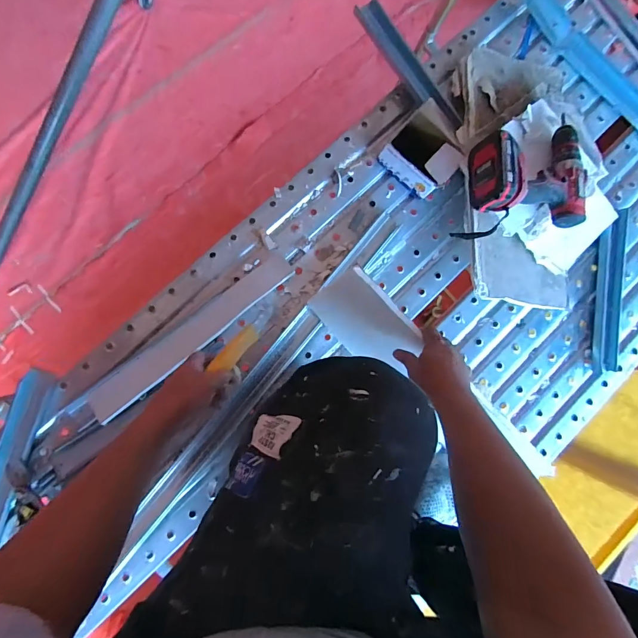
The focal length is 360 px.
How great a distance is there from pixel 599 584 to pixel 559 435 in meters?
0.583

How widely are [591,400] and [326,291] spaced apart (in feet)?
2.042

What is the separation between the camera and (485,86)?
0.751 metres

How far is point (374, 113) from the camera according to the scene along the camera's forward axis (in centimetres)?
76.0

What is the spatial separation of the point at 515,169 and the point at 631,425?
1265mm

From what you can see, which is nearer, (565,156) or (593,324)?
(565,156)

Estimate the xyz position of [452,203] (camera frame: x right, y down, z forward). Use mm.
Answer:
(281, -244, 773)

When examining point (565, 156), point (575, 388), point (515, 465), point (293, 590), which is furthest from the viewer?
point (575, 388)

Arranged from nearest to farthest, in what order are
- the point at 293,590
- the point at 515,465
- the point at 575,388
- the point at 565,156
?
the point at 293,590 < the point at 515,465 < the point at 565,156 < the point at 575,388

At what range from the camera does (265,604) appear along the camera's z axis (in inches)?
11.25

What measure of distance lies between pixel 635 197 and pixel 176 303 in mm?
1031

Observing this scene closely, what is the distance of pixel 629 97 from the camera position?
2.781ft

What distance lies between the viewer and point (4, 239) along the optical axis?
492 mm

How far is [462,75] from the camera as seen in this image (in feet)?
2.462

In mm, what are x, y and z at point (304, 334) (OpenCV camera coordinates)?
(-29, 30, 709)

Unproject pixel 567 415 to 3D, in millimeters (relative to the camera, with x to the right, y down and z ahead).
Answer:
(524, 204, 787)

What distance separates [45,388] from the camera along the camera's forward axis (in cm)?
63.6

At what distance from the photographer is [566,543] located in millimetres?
304

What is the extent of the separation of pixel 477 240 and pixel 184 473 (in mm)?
710

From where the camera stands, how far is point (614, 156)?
837 mm

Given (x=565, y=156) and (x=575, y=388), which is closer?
(x=565, y=156)

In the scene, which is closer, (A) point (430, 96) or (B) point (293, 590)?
(B) point (293, 590)

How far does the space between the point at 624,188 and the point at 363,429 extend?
36.62 inches
